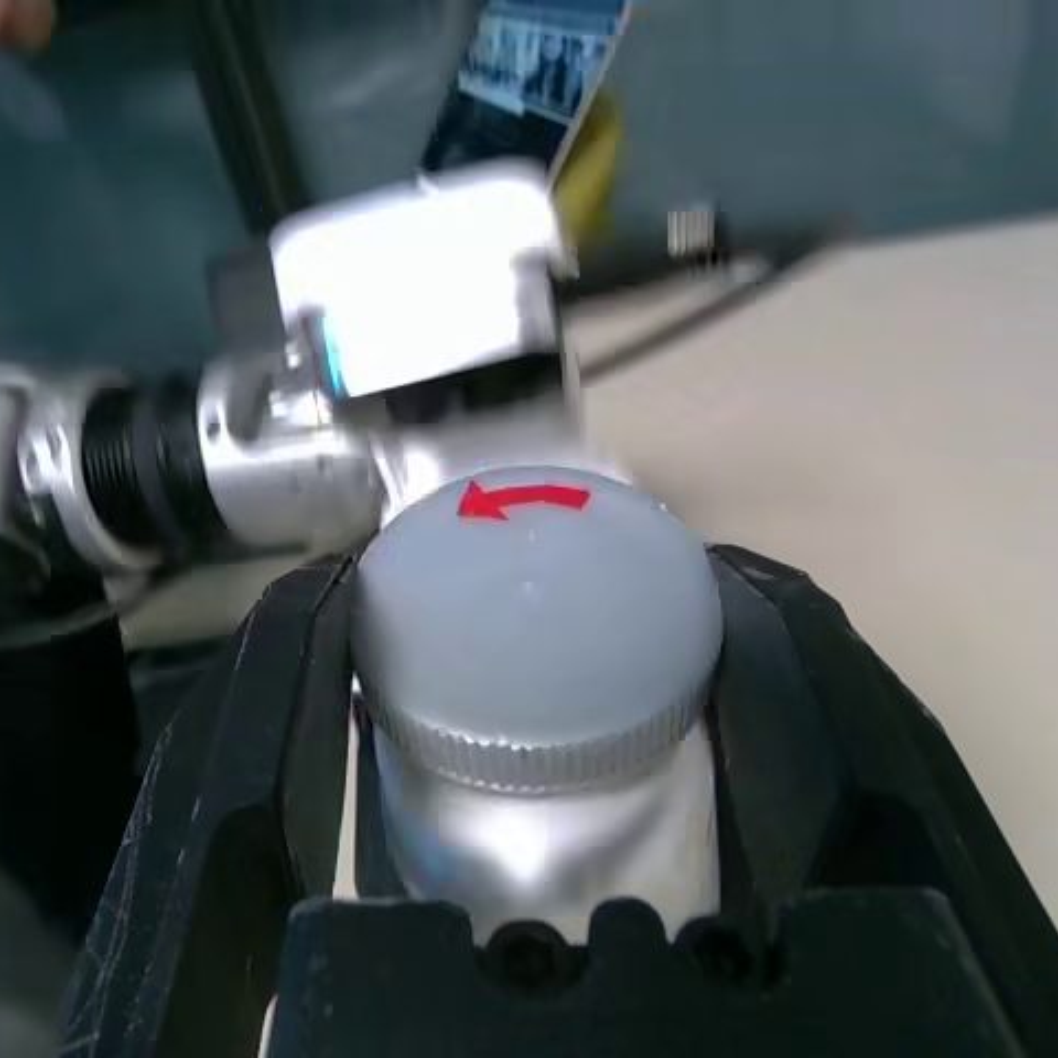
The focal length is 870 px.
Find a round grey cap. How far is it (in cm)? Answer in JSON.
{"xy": [541, 618], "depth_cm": 11.9}
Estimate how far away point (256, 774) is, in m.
0.085
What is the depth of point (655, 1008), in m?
0.057
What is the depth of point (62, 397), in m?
0.264
